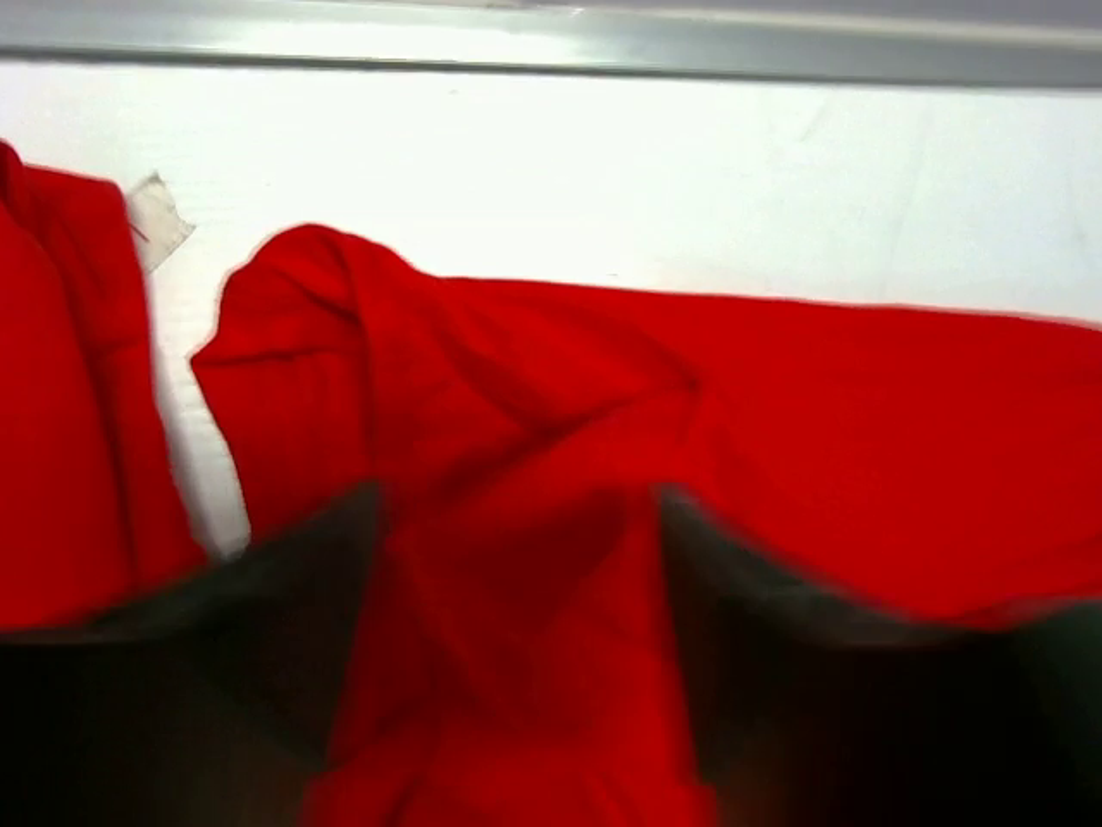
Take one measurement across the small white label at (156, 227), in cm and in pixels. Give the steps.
Actual size ~ 2.2 cm
Edge pixels: (131, 190), (173, 252)
Size in pixels = sqrt((173 - 131)**2 + (252 - 190)**2) = 75 px
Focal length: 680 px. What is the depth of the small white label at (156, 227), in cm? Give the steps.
Depth = focal length * actual size / size in pixels = 680 * 2.2 / 75 = 19.9 cm
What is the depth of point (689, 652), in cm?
11.6
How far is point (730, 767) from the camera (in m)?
0.090
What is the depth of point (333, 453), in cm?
21.7
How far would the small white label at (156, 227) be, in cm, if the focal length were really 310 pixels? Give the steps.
Depth = focal length * actual size / size in pixels = 310 * 2.2 / 75 = 9.1 cm
